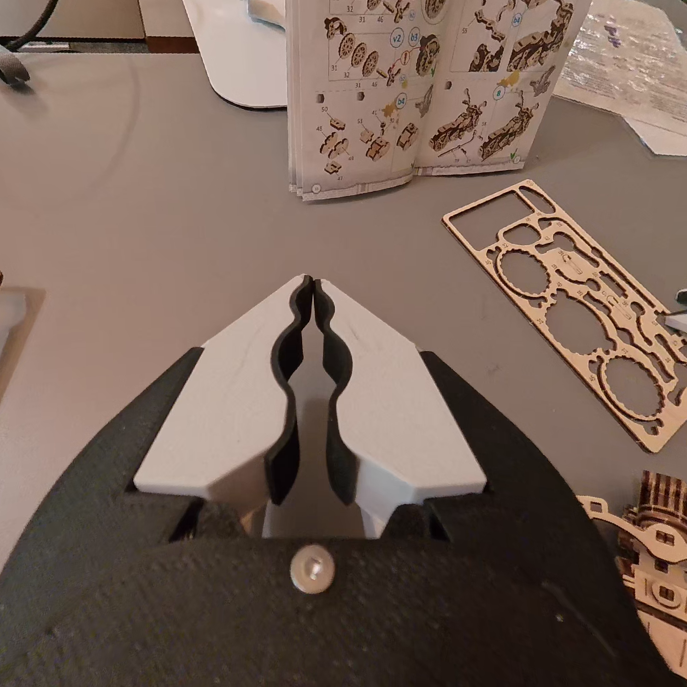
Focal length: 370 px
As far as I can tell, the point at (556, 200) is 27 cm from the camera.
Relative to the camera, the point at (586, 282) sits at a depth of 24 cm.
As the crow flies, the point at (556, 200) to the point at (85, 63) is 34 cm.
The point at (460, 459) appears at a camera distance of 7 cm.
From the viewpoint of this photo, the point at (114, 451) is 7 cm away.
